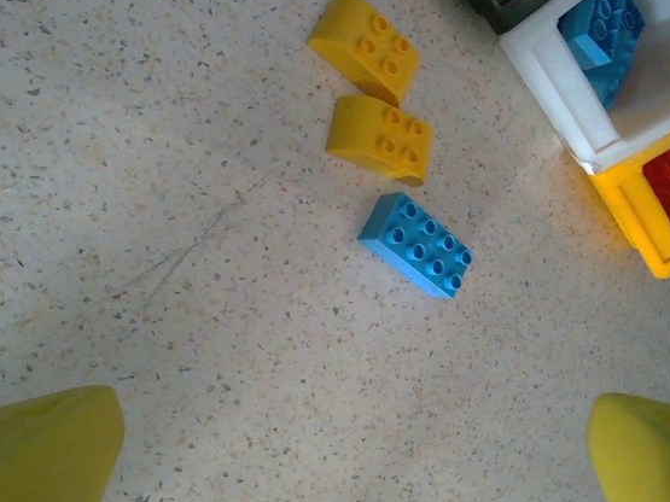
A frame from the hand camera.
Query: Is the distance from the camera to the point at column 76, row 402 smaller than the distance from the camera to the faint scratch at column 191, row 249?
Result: yes
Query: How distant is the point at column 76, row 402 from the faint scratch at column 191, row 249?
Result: Close to 138 mm.
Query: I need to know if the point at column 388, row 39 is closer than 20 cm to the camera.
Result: no
